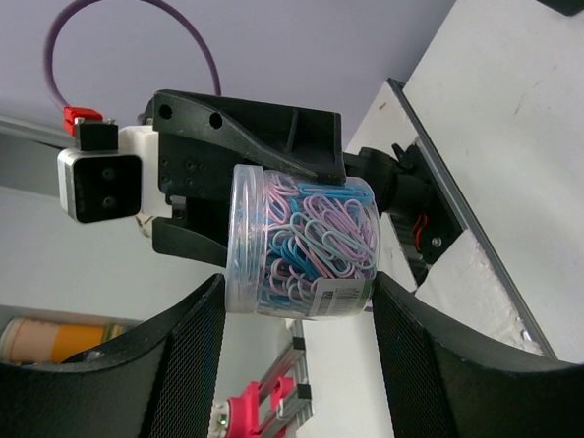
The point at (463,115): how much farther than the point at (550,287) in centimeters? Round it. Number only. 17
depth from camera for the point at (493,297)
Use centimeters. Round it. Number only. 41
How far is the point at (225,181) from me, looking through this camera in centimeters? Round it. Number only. 23
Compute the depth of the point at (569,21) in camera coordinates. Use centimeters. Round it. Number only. 39
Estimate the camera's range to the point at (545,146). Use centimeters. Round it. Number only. 39
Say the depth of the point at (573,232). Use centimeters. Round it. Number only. 35
